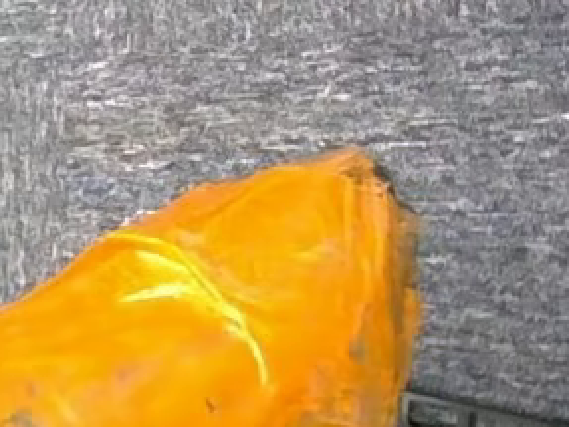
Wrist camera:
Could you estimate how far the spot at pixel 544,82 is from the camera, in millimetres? 593 millimetres
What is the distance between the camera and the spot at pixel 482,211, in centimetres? 61.1 centimetres
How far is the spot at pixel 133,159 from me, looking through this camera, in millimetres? 731 millimetres
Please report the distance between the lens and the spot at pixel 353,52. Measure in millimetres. 645 millimetres
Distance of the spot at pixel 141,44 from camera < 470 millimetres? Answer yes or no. no
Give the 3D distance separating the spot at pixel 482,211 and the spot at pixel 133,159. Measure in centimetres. 28.8 centimetres
